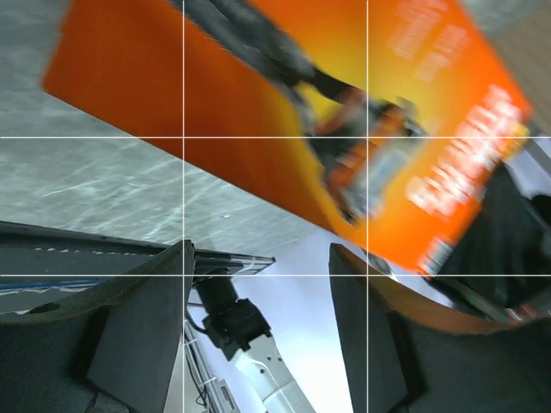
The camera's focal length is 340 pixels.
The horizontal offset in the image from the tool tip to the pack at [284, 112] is 9 mm to the right.
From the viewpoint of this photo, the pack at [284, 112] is 122 mm away.
